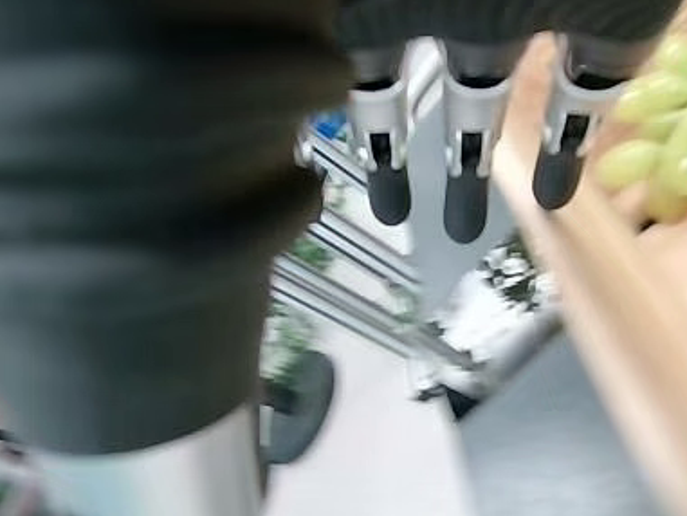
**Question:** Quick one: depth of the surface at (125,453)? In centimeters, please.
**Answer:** 8.2

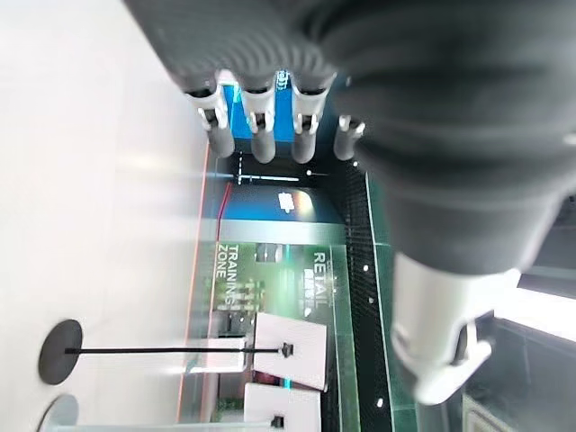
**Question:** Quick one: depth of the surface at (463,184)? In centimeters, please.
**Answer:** 6.4

